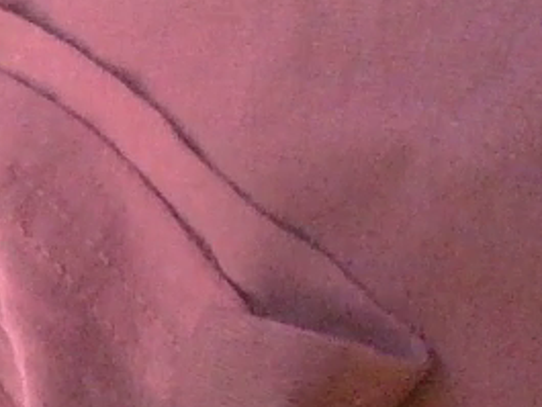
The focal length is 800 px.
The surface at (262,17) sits 9.5 centimeters from the camera.
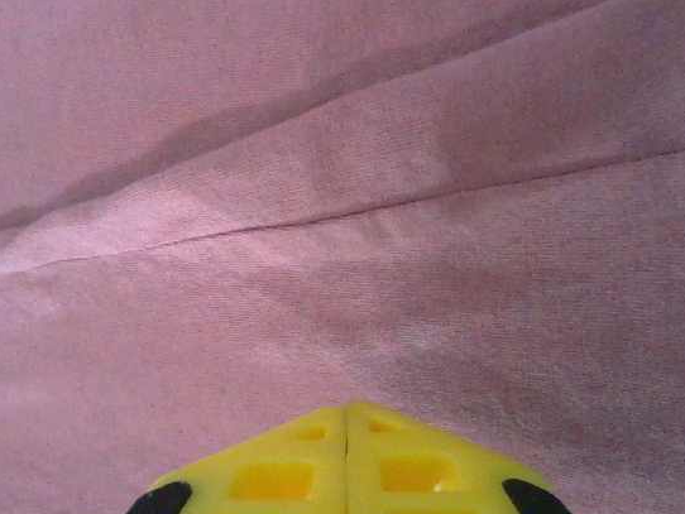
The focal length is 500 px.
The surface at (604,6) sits 7.3 centimeters from the camera.
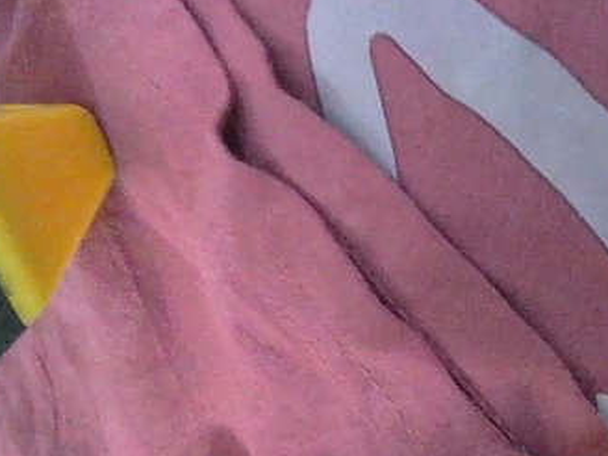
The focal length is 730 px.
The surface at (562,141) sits 8.4 centimeters from the camera.
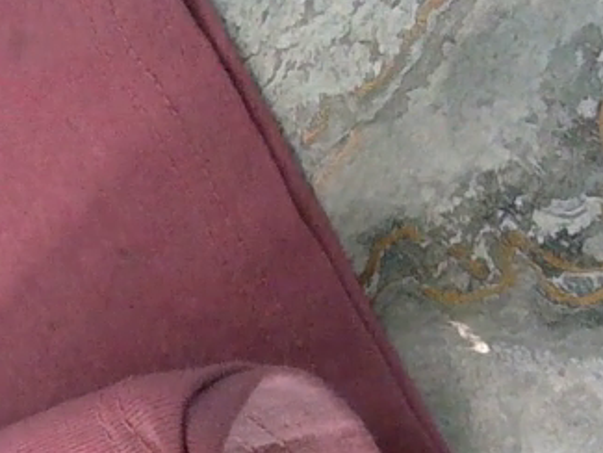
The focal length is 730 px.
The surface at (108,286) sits 16.7 centimeters from the camera.
